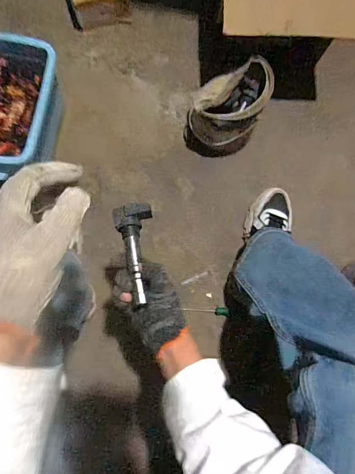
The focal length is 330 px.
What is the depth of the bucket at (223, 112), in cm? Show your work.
Edge pixels: (256, 55), (204, 156)
Real size: about 25.0 cm
Size in the image = sqrt((256 - 204)^2 + (156 - 55)^2) = 114 px
Distance from the camera = focal length * real size / size in the image = 330 * 25.0 / 114 = 72.4 cm
